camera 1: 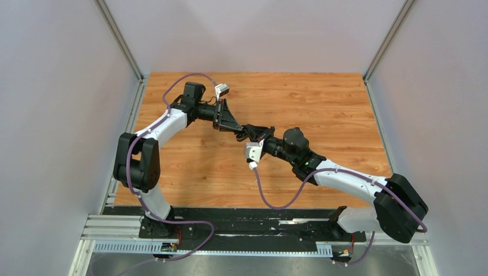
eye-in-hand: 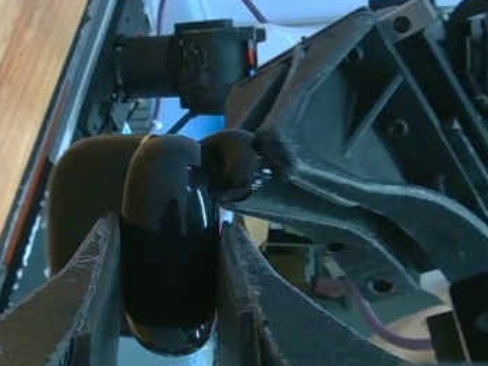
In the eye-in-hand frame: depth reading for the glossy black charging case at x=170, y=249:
0.13 meters
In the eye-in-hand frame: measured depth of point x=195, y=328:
0.14 meters
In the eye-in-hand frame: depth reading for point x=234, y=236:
0.13 meters
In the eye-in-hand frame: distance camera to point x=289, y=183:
0.16 meters
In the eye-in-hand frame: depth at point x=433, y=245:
0.22 meters
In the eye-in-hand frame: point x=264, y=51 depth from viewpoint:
0.57 meters
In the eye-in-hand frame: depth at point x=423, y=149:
0.21 meters
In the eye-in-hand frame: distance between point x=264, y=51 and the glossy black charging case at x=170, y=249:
0.46 meters
